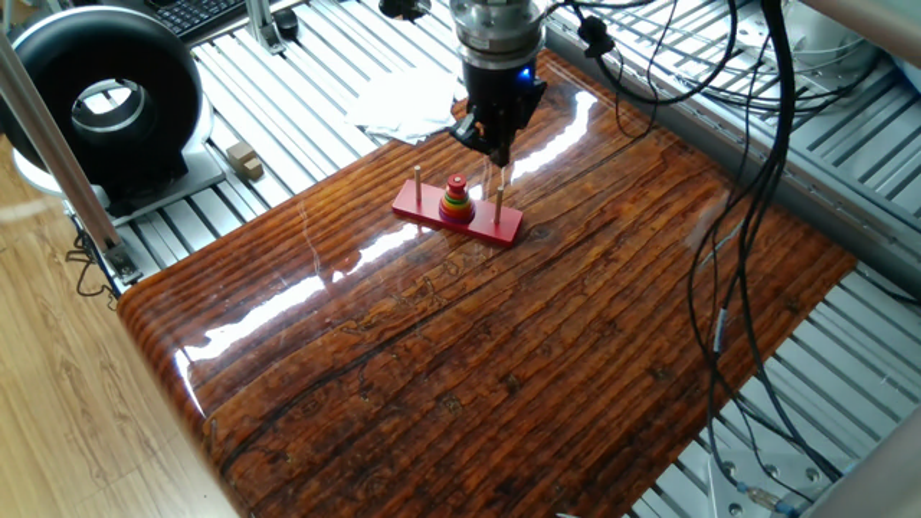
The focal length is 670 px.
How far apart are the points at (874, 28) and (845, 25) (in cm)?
2.4
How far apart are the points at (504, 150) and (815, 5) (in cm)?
39.4
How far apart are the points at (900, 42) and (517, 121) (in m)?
0.407
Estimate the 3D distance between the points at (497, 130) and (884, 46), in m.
0.394
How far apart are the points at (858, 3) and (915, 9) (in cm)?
3.2
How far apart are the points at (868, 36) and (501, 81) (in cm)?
32.6
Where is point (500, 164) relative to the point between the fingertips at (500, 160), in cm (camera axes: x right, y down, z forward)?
0.0, 0.6, -0.8
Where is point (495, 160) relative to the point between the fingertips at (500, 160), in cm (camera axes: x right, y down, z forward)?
-0.6, 0.3, -2.1
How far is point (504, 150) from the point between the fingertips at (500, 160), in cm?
3.1
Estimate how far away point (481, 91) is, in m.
0.655
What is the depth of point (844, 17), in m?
0.383
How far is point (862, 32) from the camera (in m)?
0.380
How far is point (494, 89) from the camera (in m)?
0.648
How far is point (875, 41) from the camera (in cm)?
37.8
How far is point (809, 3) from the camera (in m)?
0.401
